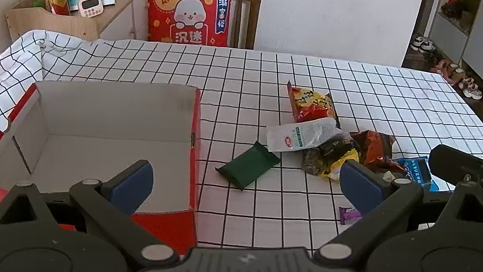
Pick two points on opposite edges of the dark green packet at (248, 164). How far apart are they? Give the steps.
Real size ≈ 4.7 cm
Opposite edges: (241, 153), (258, 178)
Apparent size = √((258 − 241)² + (178 − 153)²) = 30 px
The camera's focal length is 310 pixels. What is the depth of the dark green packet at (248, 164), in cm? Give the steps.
Depth = focal length × real size / apparent size = 310 × 4.7 / 30 = 48.6 cm
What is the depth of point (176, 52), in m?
0.731
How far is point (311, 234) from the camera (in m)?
0.365
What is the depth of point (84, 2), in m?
0.790
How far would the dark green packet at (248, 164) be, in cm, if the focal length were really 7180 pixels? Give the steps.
Depth = focal length × real size / apparent size = 7180 × 4.7 / 30 = 1124.9 cm
